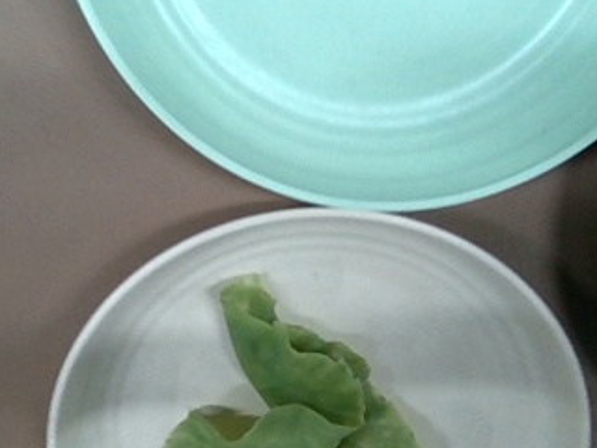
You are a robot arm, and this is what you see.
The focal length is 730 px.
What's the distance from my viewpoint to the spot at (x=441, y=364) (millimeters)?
273 mm

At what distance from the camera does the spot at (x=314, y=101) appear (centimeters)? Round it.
24 cm

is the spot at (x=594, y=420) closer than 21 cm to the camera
no

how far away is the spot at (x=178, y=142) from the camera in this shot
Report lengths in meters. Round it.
0.25 m

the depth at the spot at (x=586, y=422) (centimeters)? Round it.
26 cm

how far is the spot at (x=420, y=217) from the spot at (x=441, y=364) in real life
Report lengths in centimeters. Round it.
6 cm

